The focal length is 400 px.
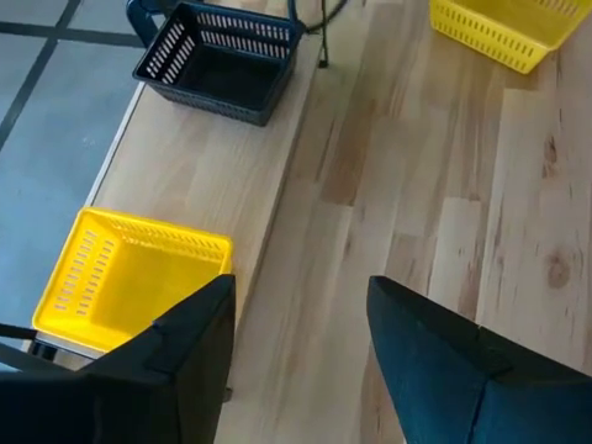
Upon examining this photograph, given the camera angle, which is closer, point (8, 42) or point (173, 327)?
point (173, 327)

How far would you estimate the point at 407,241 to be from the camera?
0.415 metres

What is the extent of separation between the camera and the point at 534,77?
0.461m

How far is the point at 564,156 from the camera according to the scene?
42.5 centimetres

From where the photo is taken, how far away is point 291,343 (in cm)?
39.3

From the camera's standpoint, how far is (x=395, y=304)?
0.293 feet

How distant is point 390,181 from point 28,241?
5.013 feet

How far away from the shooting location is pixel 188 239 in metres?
0.357

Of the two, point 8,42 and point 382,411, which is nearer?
point 382,411

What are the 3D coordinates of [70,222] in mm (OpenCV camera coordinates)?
(-860, 2, 1470)

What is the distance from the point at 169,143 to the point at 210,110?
6.0 centimetres

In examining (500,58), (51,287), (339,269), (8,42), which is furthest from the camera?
(8,42)

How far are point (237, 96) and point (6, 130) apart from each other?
172.6 cm

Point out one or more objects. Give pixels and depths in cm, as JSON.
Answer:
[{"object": "yellow basket", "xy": [130, 276], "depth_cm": 38.5}]

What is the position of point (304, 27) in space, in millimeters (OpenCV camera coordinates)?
(7, -196, 404)

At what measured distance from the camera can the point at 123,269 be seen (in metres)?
0.389

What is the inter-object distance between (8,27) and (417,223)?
2358 millimetres

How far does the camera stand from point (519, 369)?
0.202 feet
